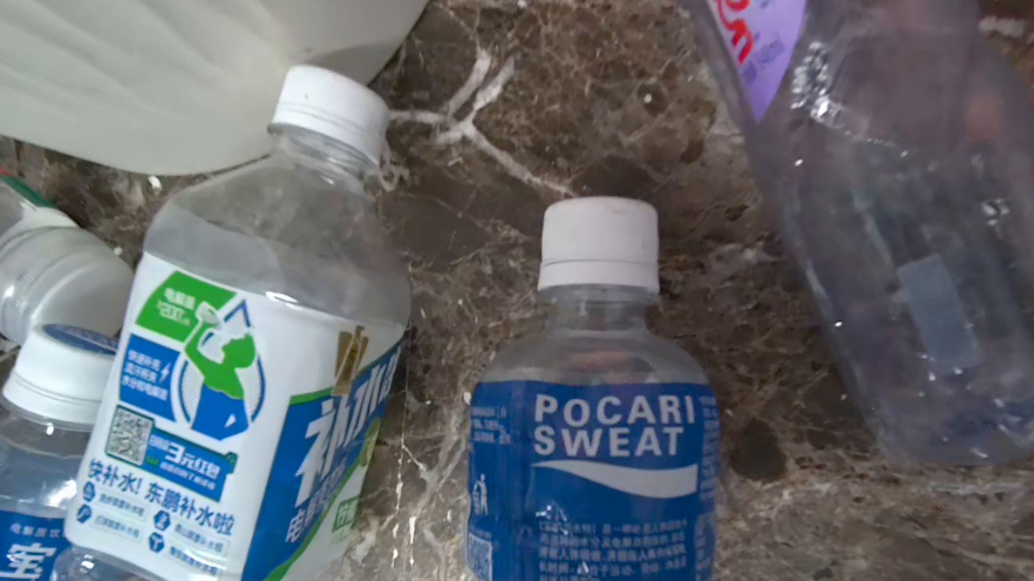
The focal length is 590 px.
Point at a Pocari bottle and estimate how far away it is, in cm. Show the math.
Location: (596, 426)
Opposite edges: (469, 521), (715, 530)
Size in pixels = √((715 − 469)² + (530 − 521)²) = 246 px
Actual size ≈ 5.7 cm
Depth = focal length × actual size / size in pixels = 590 × 5.7 / 246 = 13.7 cm
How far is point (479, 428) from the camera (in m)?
0.14
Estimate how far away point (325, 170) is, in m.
0.16
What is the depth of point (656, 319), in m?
0.18
